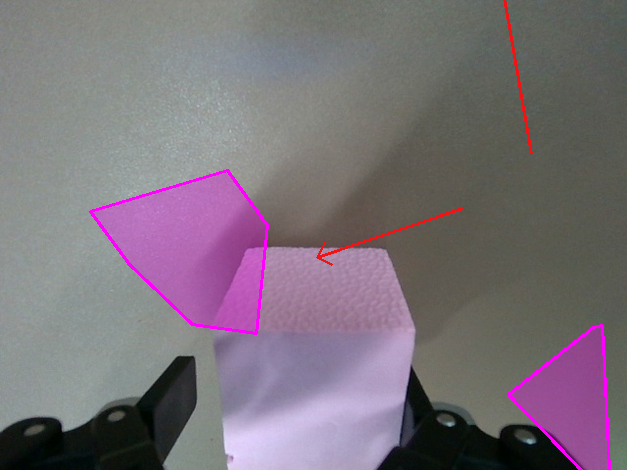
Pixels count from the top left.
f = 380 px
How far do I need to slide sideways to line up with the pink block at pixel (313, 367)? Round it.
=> 0.01 m to the right
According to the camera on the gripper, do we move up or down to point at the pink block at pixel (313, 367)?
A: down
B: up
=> B
